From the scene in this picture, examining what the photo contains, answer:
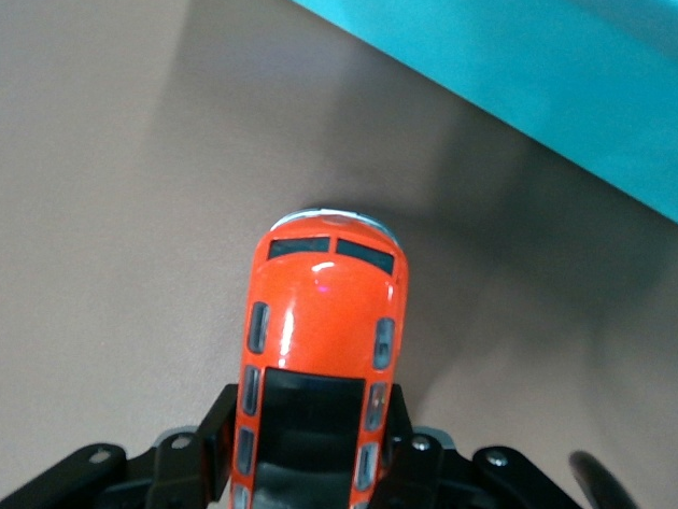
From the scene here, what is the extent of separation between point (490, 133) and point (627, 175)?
48 millimetres

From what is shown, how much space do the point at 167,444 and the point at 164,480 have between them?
0.067 ft

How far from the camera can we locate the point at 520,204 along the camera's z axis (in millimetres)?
158

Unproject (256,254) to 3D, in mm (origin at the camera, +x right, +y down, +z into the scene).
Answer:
(-25, 0, 126)

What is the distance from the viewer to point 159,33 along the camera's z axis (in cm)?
16.7

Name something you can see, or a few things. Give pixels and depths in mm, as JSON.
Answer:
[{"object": "bus", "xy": [323, 361], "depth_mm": 111}]

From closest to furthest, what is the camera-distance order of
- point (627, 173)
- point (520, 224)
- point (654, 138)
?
point (654, 138) → point (627, 173) → point (520, 224)

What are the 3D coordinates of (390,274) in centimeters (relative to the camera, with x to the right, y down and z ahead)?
(1.4, 0.6, 11.8)

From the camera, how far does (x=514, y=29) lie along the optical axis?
9.5 cm

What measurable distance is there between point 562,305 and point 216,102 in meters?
0.158

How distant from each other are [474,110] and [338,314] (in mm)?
98

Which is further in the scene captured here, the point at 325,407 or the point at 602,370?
the point at 602,370

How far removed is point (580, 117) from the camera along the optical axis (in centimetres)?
11.7

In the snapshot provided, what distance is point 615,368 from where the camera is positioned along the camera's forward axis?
159 millimetres

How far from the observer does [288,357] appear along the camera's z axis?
0.111 m

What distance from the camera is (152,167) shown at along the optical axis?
17.1cm

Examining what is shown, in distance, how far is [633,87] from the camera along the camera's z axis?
90 mm

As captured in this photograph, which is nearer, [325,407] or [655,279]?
[325,407]
